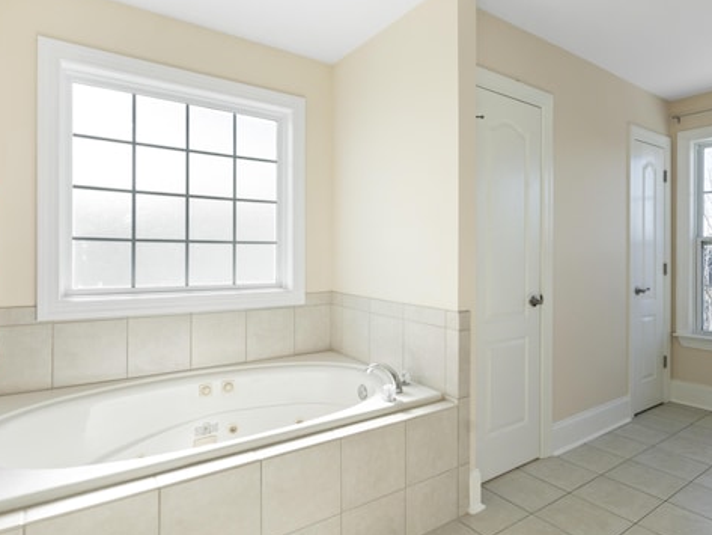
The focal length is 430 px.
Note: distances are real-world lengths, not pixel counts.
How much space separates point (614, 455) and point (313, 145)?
108 inches

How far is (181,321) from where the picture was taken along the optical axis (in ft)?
8.01

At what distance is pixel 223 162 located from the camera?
2.70m

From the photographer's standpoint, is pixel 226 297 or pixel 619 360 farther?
pixel 619 360

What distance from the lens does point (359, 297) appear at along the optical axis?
2.70 meters

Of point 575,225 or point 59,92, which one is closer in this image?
point 59,92

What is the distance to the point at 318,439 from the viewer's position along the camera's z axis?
1.70 meters

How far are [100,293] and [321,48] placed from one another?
193 centimetres

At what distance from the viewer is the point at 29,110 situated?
205 cm

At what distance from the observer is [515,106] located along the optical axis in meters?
2.43

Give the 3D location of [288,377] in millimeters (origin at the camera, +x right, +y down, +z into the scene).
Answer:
(-396, 648, 2559)

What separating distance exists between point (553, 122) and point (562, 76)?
35 centimetres

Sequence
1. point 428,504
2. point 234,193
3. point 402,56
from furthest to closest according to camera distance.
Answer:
point 234,193, point 402,56, point 428,504

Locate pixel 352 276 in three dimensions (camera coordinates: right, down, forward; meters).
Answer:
(-0.01, 0.06, 2.77)

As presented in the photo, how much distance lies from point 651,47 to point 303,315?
9.21ft

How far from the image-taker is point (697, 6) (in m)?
2.19

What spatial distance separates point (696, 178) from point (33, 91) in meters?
4.61

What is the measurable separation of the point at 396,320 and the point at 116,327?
4.83 feet

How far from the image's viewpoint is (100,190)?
2.32m

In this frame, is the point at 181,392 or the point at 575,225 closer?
the point at 181,392

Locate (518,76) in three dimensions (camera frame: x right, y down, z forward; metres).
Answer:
(0.95, -1.11, 2.44)

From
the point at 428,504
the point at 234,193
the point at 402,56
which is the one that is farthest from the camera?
the point at 234,193

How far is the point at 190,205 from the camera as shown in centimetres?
259
